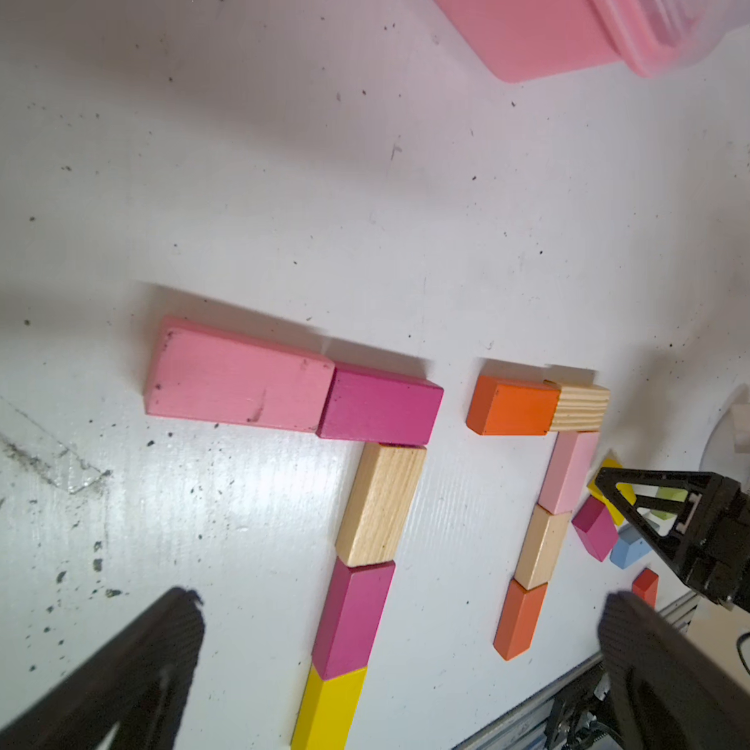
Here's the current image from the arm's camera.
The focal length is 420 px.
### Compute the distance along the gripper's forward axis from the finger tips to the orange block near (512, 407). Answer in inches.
5.6 in

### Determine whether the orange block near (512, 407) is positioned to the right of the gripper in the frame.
yes

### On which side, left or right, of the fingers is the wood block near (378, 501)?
left

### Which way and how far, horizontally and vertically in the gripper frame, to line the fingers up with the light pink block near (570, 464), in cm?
11.7 cm to the right, 9.8 cm down

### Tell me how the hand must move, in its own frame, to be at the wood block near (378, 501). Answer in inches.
0.5 in to the left, 2.1 in down, 3.6 in forward

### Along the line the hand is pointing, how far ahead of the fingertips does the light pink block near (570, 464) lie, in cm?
17.3 cm

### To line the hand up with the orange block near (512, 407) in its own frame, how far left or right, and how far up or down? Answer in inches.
2.4 in to the right, 1.4 in down

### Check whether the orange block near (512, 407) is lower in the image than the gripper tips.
no

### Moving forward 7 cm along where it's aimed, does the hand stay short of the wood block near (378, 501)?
yes

